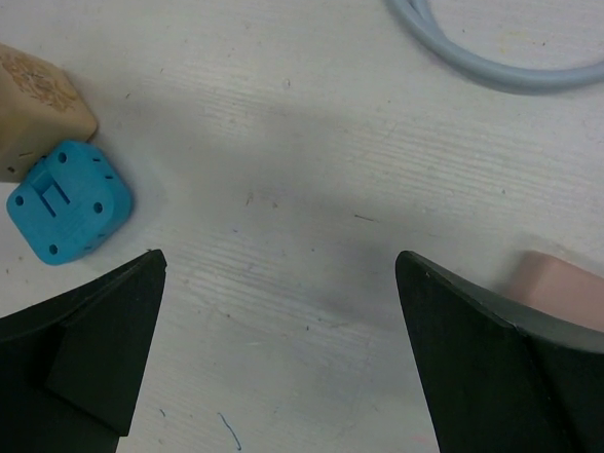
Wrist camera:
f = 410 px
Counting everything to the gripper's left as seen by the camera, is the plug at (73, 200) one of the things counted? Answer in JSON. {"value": "yes"}
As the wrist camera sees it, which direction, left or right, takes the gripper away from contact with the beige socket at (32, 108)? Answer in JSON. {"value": "right"}
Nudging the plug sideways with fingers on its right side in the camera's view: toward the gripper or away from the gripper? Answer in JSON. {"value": "away from the gripper"}
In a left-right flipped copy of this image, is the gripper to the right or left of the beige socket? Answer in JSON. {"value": "left"}
